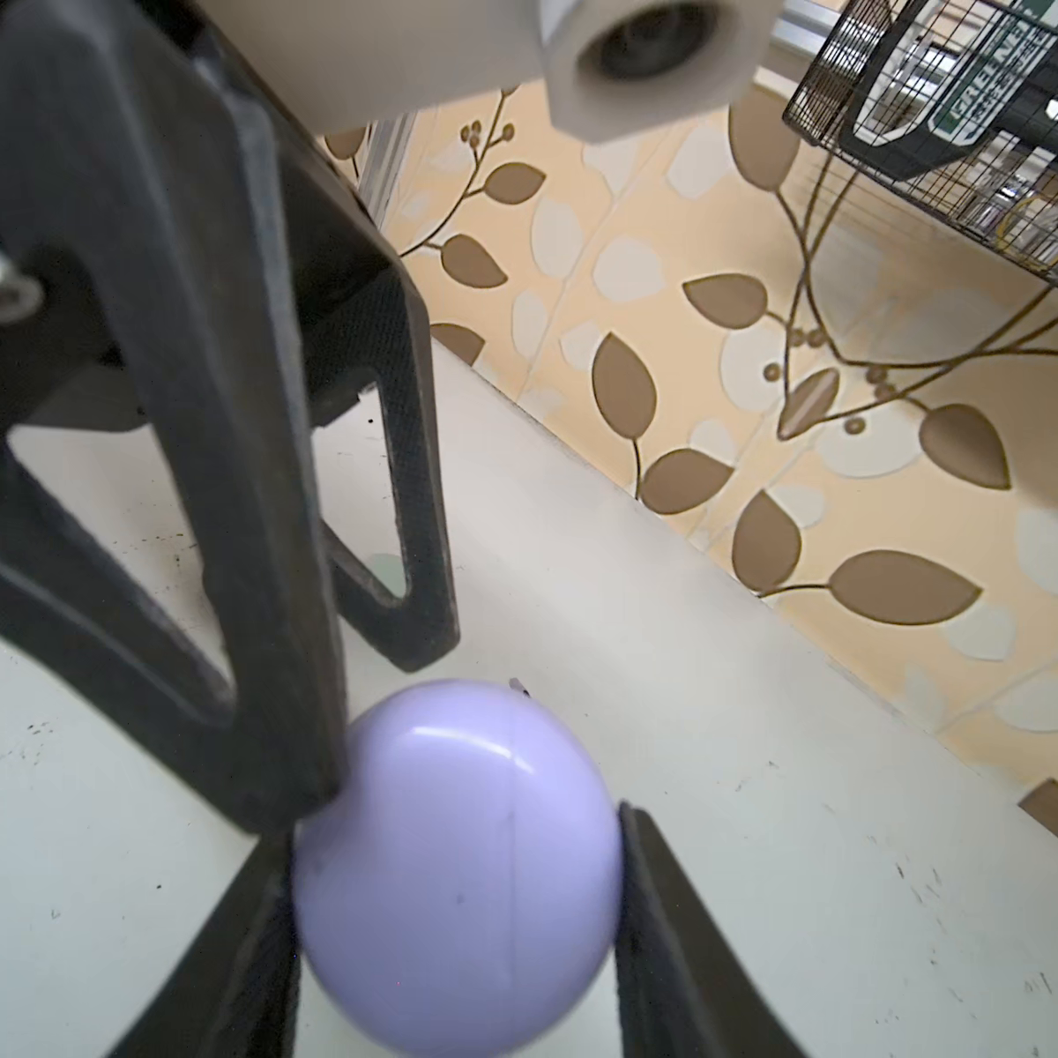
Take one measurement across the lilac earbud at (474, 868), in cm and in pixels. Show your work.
Physical size ≈ 4.5 cm
Edge pixels: (294, 868), (622, 868)
Size in the image = 622 - 294 = 328 px
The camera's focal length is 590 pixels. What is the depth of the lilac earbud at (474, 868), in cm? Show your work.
Distance from the camera = focal length × physical size / size in the image = 590 × 4.5 / 328 = 8.1 cm
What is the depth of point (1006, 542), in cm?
52.5
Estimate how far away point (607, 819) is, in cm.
8.5
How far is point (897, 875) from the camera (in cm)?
39.7
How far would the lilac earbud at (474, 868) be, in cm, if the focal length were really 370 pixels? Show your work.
Distance from the camera = focal length × physical size / size in the image = 370 × 4.5 / 328 = 5.1 cm
